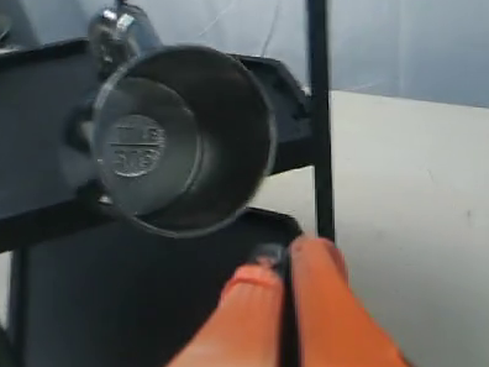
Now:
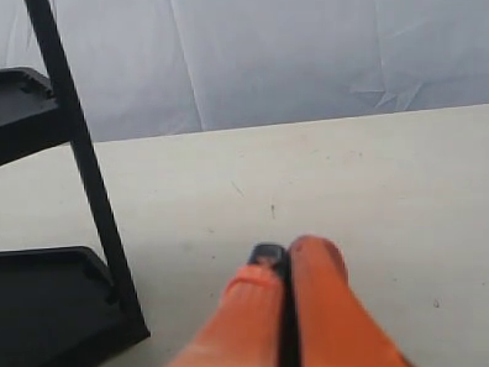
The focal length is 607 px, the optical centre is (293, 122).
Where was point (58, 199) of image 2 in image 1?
hidden
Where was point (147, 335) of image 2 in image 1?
hidden
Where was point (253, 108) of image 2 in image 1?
[458, 78]
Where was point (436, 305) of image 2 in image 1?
out of view
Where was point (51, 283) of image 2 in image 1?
[258, 240]
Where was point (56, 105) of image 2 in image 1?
[310, 131]
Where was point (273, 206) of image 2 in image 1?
[470, 212]
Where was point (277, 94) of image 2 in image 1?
[487, 70]
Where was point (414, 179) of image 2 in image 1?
out of view
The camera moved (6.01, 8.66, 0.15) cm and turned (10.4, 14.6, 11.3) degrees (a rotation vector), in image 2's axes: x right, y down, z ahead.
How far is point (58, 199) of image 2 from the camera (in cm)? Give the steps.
Same point in image 1: hidden, so can't triangulate
Depth ≈ 63.1 cm
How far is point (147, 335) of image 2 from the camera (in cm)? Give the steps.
Same point in image 1: hidden, so can't triangulate
Depth ≈ 42.7 cm
